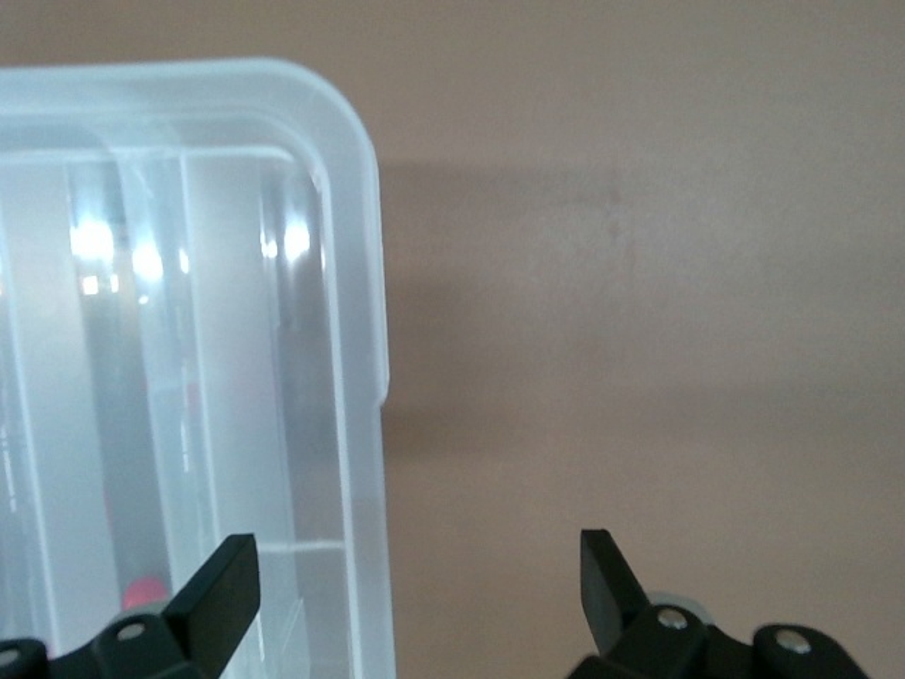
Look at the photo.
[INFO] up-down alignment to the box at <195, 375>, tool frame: 23 mm up.
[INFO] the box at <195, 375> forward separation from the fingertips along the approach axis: 152 mm.
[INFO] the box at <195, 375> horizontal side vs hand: Left.
